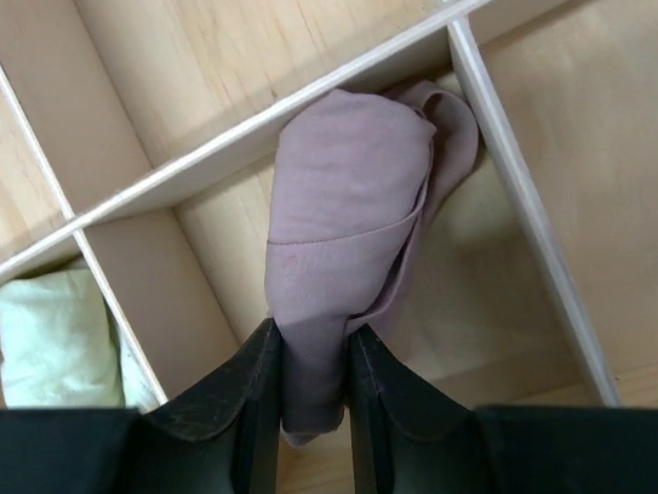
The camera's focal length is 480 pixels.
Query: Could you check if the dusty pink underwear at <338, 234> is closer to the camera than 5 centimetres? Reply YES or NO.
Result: NO
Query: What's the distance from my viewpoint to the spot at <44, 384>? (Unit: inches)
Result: 6.1 inches
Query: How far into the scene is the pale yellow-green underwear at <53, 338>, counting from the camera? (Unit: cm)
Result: 15.4 centimetres
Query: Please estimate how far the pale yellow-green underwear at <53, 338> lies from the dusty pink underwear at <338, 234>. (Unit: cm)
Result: 10.4 centimetres
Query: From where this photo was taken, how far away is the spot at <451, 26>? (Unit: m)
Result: 0.097 metres
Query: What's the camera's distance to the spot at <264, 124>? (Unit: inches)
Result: 4.6 inches
